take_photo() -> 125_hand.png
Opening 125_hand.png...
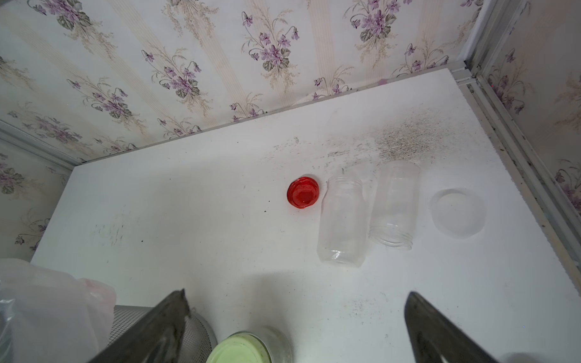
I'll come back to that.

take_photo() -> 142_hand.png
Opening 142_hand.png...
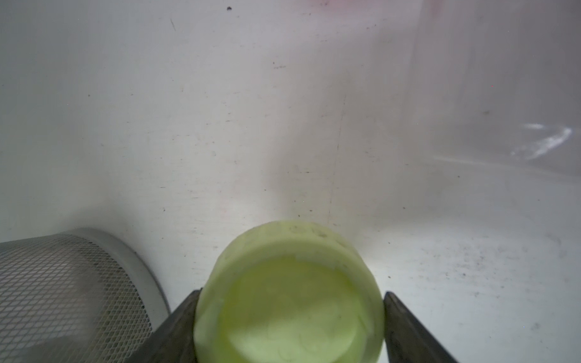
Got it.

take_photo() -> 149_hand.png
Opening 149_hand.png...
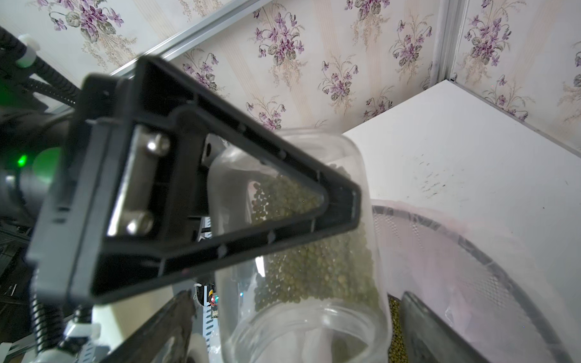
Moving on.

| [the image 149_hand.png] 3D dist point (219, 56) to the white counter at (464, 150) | 0.614 m |
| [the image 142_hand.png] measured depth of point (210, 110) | 0.164 m |
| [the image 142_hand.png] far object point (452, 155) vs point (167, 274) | point (167, 274) |
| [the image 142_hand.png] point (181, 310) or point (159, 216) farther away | point (159, 216) |
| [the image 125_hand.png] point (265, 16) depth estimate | 0.415 m |
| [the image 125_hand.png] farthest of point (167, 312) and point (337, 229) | point (337, 229) |
